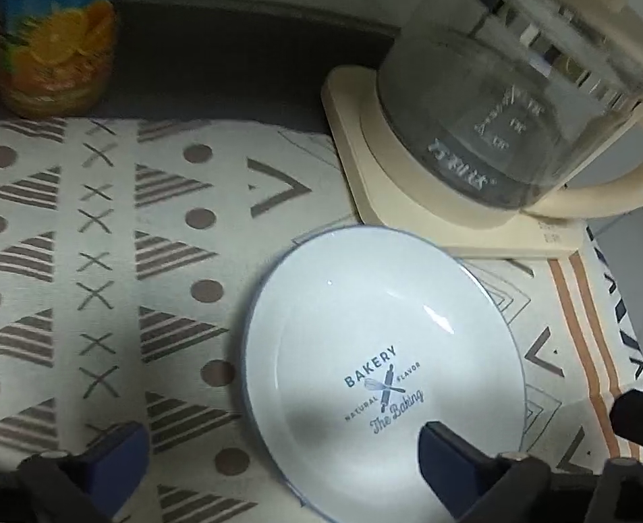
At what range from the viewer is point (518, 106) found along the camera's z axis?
0.808ft

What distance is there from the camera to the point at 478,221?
0.328 meters

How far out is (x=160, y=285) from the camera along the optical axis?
0.846 ft

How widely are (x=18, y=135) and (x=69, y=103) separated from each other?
3.7cm

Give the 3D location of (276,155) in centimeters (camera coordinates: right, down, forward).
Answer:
(-2.8, -6.9, 32.3)

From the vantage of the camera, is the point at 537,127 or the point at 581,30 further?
the point at 537,127

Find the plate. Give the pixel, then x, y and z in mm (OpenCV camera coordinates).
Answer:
(382, 378), at (35, 66, 279)

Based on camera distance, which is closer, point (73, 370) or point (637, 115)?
point (73, 370)

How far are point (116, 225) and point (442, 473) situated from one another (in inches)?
8.55

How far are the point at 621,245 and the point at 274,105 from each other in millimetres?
910

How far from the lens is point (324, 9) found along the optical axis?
0.369m

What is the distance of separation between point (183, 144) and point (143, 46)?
0.277 feet

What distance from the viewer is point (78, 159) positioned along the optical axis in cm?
27.2

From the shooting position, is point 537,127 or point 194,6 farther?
point 194,6

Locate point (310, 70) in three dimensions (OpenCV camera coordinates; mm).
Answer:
(-7, -148, 371)

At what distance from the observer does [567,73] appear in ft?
0.741

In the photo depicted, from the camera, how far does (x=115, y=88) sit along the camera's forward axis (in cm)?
30.0

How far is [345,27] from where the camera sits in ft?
1.231

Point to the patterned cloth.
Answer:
[54,277]
